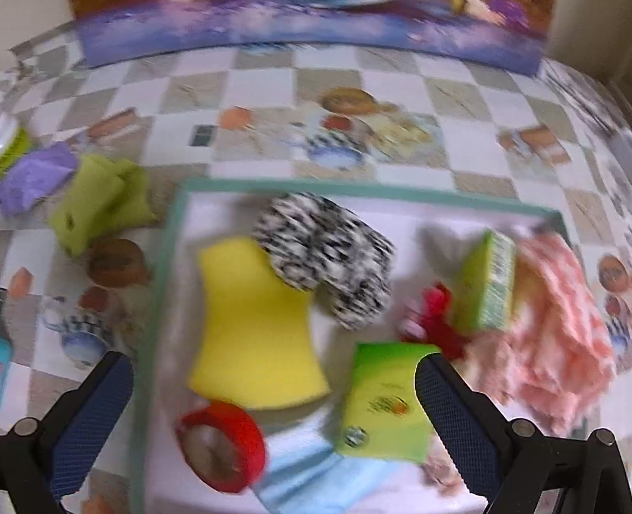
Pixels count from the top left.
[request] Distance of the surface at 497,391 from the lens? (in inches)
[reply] approximately 6.1 in
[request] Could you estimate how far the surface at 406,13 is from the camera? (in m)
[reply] approximately 0.298 m
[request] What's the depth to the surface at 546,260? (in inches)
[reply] approximately 7.2 in
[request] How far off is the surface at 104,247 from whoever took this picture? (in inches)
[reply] approximately 9.0 in
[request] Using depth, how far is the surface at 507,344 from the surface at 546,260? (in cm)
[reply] approximately 7.1 cm
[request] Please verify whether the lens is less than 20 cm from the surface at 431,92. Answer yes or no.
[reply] no
